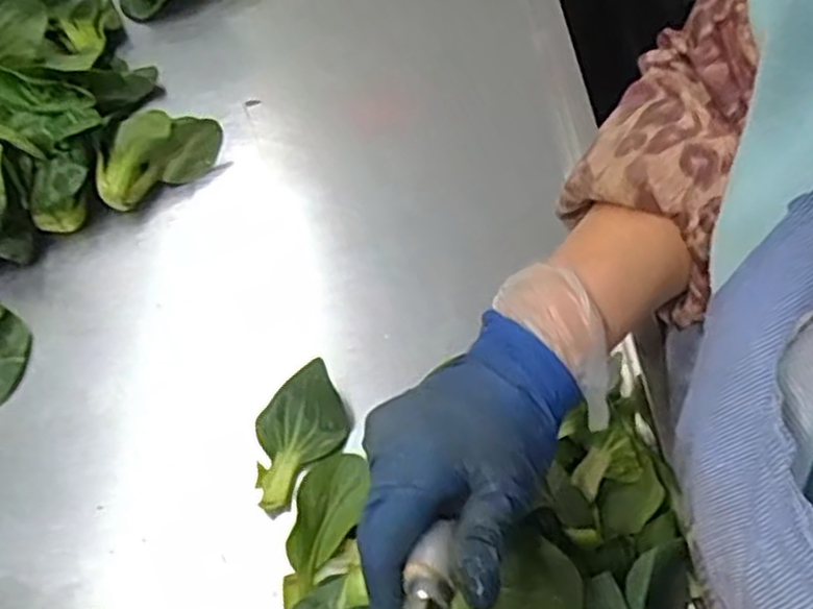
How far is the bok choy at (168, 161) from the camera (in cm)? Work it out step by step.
Endpoints: (94, 181), (218, 123)
Real size ≈ 10.3 cm
Size in pixels = √((218 − 94)² + (181 − 123)²) = 137 px
Focal length ≈ 800 px
Distance = focal length × real size ÷ size in pixels = 800 × 10.3 ÷ 137 = 60.1 cm
